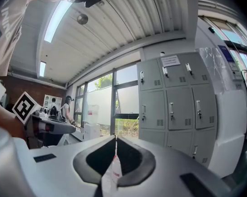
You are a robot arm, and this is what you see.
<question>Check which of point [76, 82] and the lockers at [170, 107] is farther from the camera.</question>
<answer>point [76, 82]</answer>
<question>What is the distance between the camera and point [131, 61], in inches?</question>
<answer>75.1 in</answer>
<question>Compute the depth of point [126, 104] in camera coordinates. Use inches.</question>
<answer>70.4 in</answer>
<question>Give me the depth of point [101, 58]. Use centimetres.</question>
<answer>204.4 cm</answer>
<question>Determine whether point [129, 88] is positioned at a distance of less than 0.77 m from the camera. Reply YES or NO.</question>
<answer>NO</answer>
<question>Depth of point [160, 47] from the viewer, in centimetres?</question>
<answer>131.0 cm</answer>
